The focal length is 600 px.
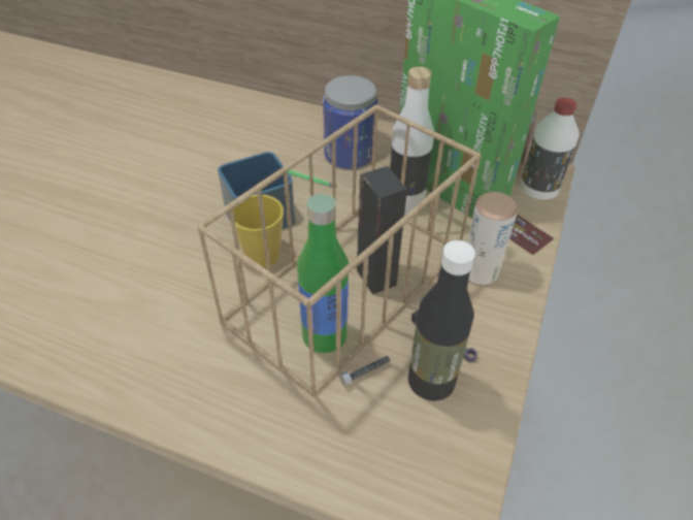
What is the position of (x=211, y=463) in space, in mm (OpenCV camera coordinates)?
(-150, 228, 674)

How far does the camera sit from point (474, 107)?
0.828 m

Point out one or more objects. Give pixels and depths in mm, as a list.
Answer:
- card (529,235): 924 mm
- can (490,235): 781 mm
- bottle (442,326): 625 mm
- box (376,220): 738 mm

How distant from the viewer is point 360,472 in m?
0.669

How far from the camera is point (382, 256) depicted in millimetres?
790

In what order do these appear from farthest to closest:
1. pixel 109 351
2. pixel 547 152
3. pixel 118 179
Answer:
pixel 118 179 → pixel 547 152 → pixel 109 351

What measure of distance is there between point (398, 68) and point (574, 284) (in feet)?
3.510

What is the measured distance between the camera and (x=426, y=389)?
2.344 feet

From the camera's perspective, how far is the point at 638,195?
2.296 meters

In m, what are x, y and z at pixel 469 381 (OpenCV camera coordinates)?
(0.153, 0.151, 0.749)

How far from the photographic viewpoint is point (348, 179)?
1012 mm

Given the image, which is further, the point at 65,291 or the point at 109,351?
the point at 65,291

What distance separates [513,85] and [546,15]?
87mm

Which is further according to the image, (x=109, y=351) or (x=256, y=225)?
(x=256, y=225)

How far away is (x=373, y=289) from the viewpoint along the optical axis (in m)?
0.833

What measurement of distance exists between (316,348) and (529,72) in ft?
1.439

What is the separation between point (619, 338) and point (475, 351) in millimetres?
1270

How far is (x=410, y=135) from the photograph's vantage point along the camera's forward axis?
84.8 centimetres
